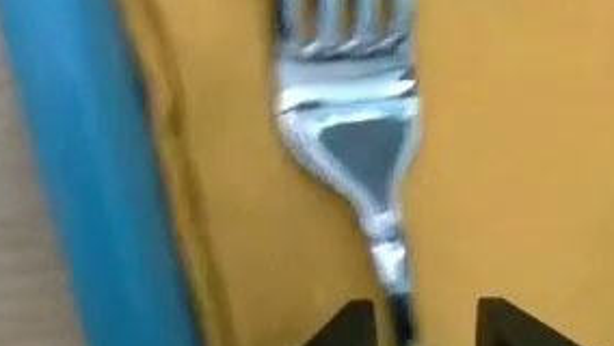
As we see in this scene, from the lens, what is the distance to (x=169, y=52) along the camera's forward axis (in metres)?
0.11

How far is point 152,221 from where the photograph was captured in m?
0.11

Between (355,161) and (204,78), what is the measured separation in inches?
1.10

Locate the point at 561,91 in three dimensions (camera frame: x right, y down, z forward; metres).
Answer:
(0.049, -0.016, 0.133)

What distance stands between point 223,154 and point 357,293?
0.03 m

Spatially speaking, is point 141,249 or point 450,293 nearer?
point 141,249

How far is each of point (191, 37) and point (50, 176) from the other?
0.03 meters

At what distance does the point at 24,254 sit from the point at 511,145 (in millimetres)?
86

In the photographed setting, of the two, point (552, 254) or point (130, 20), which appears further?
point (552, 254)

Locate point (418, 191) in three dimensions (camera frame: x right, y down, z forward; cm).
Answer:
(2.0, 0.3, 12.4)

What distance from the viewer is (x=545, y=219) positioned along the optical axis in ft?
0.43

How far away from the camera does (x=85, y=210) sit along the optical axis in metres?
0.10

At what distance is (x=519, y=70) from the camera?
130 millimetres

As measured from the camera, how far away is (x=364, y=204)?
4.63 inches

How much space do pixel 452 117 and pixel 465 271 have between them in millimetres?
28

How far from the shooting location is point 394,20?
11.7 centimetres

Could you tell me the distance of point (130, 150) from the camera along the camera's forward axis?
0.345 ft

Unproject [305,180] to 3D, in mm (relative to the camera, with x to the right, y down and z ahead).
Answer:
(0, 1, 117)

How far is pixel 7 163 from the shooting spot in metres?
0.11

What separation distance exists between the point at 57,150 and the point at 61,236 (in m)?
0.01
